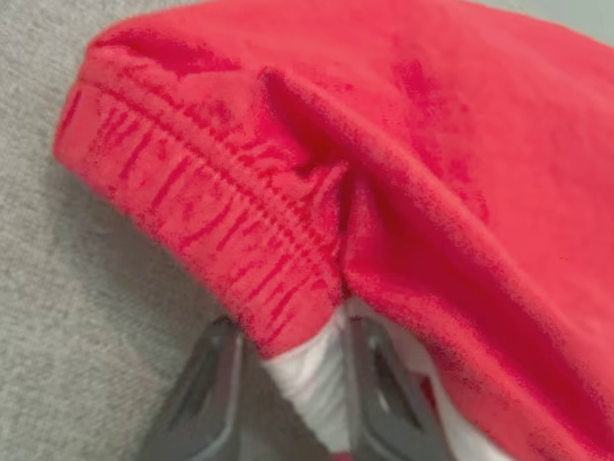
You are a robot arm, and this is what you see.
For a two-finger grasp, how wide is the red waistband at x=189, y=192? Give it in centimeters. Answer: ~2.0 centimeters
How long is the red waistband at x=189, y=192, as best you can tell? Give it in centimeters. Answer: ~5.6 centimeters
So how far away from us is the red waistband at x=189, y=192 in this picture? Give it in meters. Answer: ~0.101 meters
